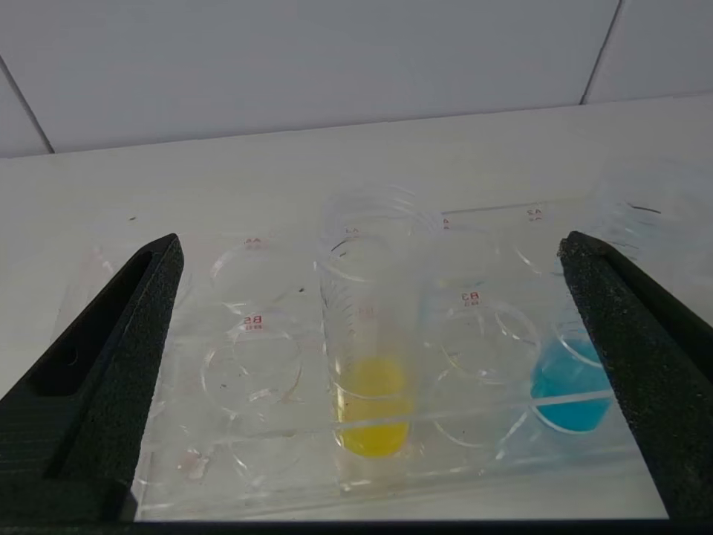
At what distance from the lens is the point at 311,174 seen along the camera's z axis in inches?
12.68

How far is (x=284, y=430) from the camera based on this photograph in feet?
0.675

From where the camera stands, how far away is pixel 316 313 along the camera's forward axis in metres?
0.249

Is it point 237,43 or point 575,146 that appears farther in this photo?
point 575,146

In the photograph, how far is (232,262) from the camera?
0.892 feet

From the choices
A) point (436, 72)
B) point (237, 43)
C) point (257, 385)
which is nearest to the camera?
point (257, 385)

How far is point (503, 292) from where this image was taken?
10.16 inches

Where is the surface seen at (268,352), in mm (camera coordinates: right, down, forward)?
(-43, 41, 232)

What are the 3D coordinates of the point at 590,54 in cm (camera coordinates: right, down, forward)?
(16.6, -15.1, 34.5)

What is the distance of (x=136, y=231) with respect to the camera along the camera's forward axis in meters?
0.287

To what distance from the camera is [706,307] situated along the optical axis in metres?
0.254

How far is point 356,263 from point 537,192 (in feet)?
0.429

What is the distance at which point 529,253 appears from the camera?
10.88 inches

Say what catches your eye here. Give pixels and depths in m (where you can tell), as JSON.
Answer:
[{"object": "blue-liquid tube", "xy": [570, 387], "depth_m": 0.171}, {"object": "clear tube rack", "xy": [251, 326]}]

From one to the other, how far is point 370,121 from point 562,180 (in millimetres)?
141

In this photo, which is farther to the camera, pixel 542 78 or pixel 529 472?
pixel 542 78

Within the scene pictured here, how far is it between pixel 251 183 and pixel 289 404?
0.526 ft

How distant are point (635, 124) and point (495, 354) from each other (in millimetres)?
239
